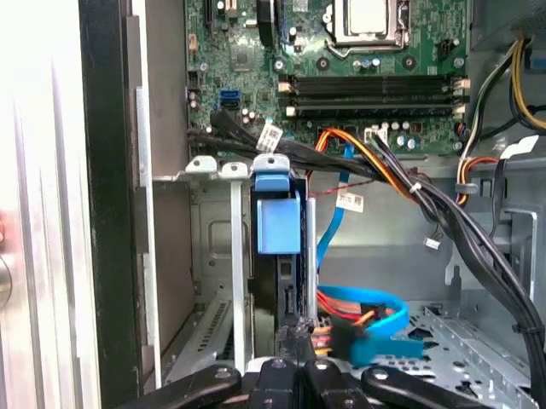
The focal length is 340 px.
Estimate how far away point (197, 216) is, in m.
0.322
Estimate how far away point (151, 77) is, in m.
0.215
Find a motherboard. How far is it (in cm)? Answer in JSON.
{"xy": [304, 66], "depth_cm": 29.5}
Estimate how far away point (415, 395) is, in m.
0.096
